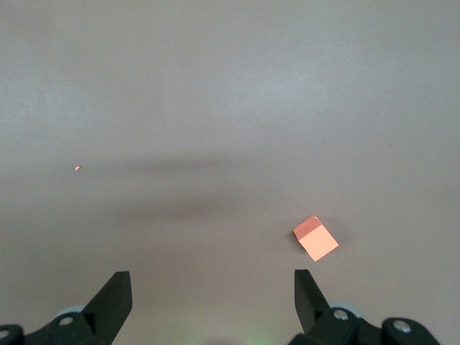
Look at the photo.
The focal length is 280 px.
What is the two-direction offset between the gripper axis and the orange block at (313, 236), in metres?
To line the gripper up with the orange block at (313, 236) in its own frame, it should move 0.180 metres right and 0.114 metres down.

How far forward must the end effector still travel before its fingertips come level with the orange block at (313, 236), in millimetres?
Roughly 386 millimetres.

